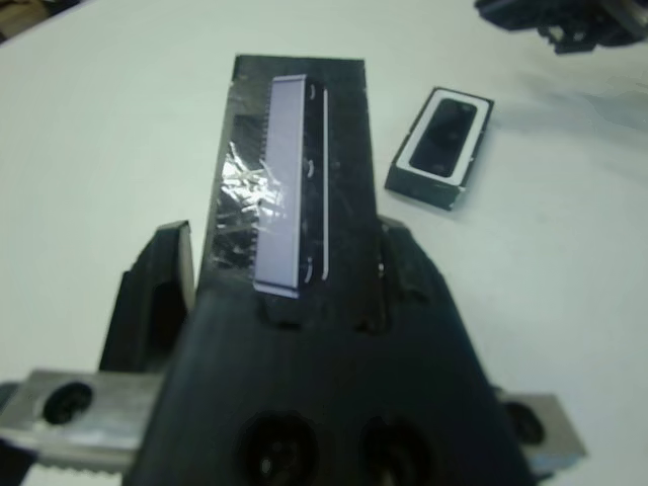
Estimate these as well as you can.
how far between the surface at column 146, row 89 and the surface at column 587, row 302 40.5 cm or so.
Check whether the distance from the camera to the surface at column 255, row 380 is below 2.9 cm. No
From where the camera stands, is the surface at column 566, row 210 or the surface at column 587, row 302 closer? The surface at column 587, row 302, it seems.
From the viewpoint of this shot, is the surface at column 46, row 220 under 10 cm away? No
